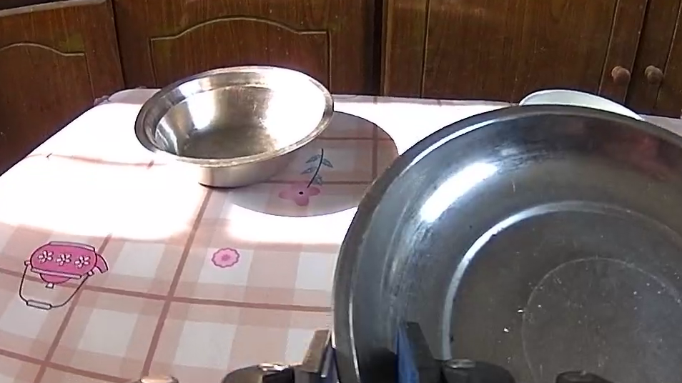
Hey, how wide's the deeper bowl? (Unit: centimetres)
16.1
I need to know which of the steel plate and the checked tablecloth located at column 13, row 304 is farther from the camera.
checked tablecloth
